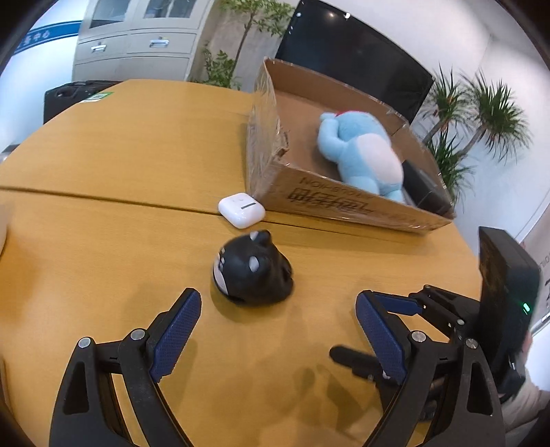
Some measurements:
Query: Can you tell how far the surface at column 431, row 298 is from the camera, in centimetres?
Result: Maybe 16.2 cm.
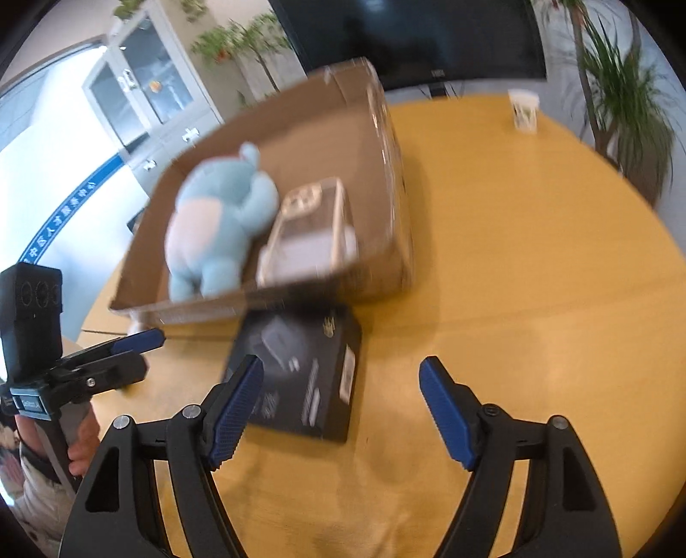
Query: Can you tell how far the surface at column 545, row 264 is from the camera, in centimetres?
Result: Maybe 20.3 cm.
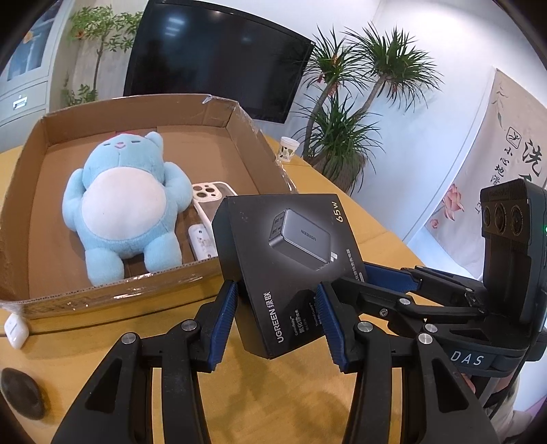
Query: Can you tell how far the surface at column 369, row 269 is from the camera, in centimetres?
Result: Maybe 16.1 cm.
